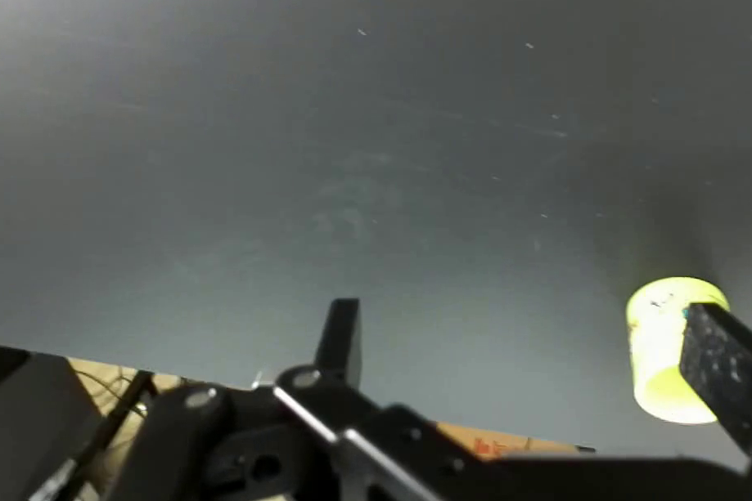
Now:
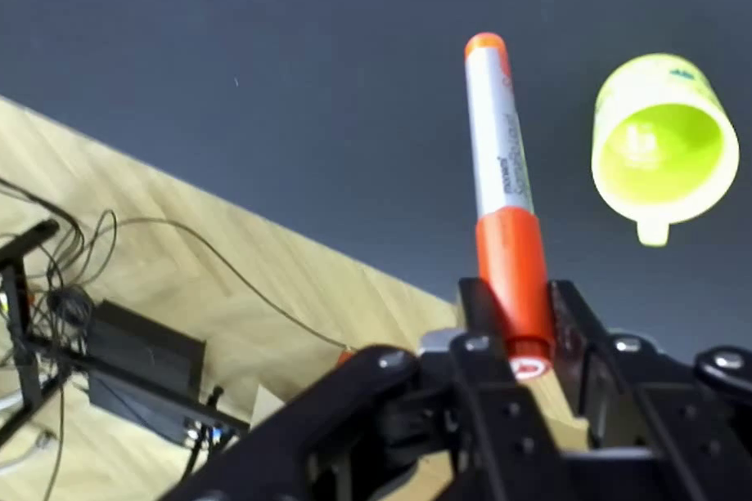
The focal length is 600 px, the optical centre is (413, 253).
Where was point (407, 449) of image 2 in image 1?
on the gripper
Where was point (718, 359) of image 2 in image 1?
on the gripper
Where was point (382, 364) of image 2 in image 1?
on the gripper
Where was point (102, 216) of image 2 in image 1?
hidden
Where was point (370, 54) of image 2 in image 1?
[436, 307]
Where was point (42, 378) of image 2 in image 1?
hidden
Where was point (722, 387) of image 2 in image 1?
on the gripper
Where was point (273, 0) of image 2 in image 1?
[351, 288]
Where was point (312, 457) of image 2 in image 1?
on the gripper
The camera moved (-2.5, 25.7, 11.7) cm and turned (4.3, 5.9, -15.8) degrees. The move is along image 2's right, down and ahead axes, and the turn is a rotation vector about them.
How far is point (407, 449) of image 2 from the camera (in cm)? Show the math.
Same point in image 1: it moves with the camera, so can't triangulate
Depth by eye ≈ 12.1 cm
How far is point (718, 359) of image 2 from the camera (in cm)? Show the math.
Same point in image 1: it moves with the camera, so can't triangulate
Depth by eye ≈ 12.1 cm
